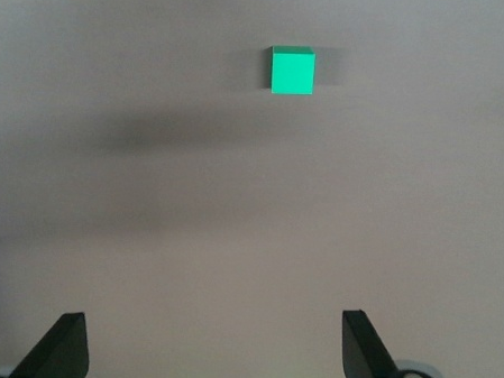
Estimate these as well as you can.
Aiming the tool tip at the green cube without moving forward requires 5.4cm to the right and 11.8cm up.
